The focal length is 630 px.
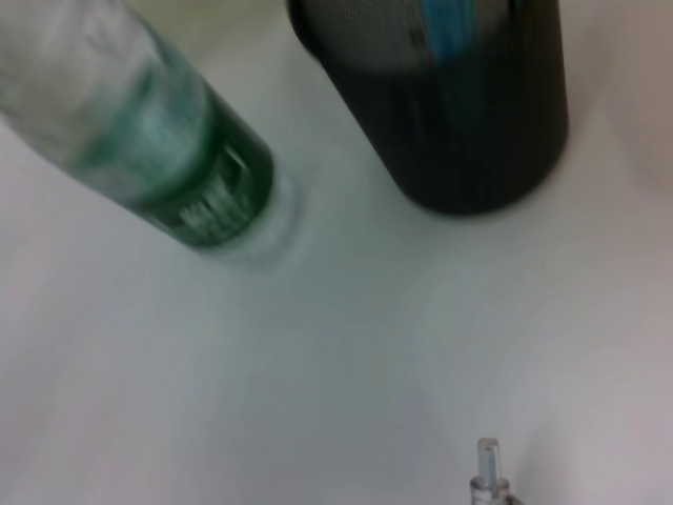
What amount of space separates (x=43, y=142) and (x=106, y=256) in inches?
5.28

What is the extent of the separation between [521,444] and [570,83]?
0.150 metres

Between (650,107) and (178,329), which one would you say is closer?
(650,107)

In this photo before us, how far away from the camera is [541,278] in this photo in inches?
9.96

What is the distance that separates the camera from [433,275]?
270 millimetres

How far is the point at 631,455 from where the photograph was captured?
223mm

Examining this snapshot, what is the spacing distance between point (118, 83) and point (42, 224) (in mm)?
192

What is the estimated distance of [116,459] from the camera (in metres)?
0.298

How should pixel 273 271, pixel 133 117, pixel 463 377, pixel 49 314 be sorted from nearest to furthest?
1. pixel 133 117
2. pixel 463 377
3. pixel 273 271
4. pixel 49 314

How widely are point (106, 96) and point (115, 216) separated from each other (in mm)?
153

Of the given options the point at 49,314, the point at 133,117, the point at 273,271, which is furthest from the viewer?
the point at 49,314

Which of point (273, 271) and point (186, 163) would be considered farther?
point (273, 271)

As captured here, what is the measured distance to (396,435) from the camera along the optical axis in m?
0.254

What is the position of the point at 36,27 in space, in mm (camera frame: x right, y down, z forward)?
(-88, -65, 183)

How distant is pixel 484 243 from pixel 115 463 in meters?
0.195

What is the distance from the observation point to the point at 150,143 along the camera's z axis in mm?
220

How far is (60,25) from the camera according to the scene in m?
0.187

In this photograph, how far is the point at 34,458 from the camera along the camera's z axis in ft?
1.033

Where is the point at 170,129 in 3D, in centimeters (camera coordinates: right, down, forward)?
(-6.0, -4.3, 22.2)

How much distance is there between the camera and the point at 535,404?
239 mm

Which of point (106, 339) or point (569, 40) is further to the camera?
point (106, 339)

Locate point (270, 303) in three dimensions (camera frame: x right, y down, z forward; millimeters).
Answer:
(-34, 23, 294)

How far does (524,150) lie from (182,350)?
7.07 inches
